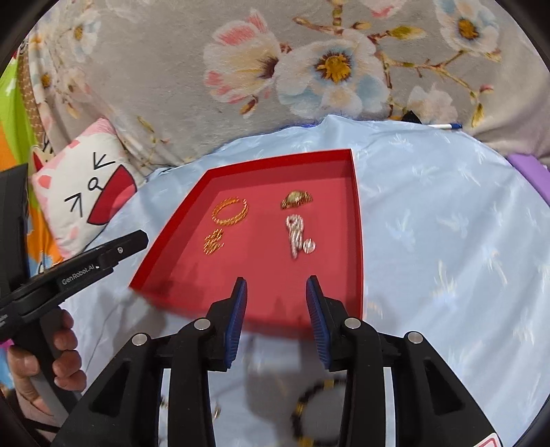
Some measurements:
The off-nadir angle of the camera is 48 deg.
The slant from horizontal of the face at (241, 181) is 84 deg.
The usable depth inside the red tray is 4.1 cm.
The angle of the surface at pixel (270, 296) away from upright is 89 deg.
